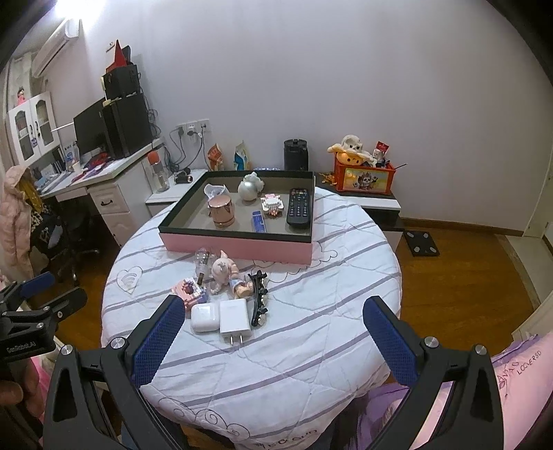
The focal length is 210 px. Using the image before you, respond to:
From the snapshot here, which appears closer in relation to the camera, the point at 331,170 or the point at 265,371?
the point at 265,371

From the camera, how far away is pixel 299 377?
211 millimetres

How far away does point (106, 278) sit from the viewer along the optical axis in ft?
4.151

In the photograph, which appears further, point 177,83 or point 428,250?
point 428,250

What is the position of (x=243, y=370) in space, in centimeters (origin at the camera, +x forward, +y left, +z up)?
(22.2, 3.5, -16.2)

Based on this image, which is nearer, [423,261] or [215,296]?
[215,296]

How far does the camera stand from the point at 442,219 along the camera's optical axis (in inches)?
54.00

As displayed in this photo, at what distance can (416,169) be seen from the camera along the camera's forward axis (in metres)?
1.166

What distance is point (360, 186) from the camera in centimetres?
108.2

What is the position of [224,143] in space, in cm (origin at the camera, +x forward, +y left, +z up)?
(125.2, 31.0, 59.7)

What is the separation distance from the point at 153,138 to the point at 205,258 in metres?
1.330

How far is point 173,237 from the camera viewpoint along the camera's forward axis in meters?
0.367

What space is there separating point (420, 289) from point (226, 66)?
173.6 centimetres

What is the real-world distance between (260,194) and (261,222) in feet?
0.449

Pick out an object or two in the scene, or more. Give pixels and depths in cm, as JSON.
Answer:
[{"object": "black hair clip", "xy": [258, 298], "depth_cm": 29.9}, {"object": "white earbud case", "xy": [205, 317], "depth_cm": 26.9}, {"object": "copper cup", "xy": [222, 210], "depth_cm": 40.7}, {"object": "black canister", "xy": [296, 154], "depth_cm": 110.1}, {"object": "remote", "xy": [299, 208], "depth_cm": 43.6}, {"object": "orange toy box", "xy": [363, 175], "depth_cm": 103.6}]

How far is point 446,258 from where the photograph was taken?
1178 millimetres

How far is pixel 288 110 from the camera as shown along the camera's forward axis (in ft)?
3.533

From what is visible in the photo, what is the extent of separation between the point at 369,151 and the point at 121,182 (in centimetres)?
146.6
